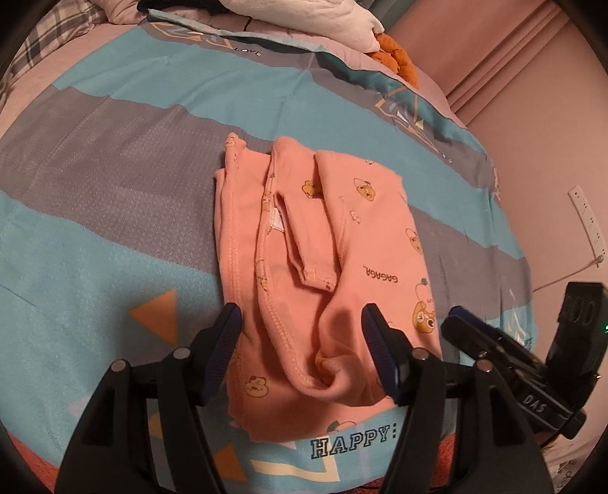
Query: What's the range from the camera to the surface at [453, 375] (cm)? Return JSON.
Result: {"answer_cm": 6.4}
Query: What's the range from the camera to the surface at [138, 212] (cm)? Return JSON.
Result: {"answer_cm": 13.9}
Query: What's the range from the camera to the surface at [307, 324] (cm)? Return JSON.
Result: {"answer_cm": 13.3}
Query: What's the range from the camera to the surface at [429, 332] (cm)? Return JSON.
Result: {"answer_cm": 15.2}
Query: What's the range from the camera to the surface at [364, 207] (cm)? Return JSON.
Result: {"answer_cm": 18.3}
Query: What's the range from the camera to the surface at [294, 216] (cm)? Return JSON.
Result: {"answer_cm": 15.3}
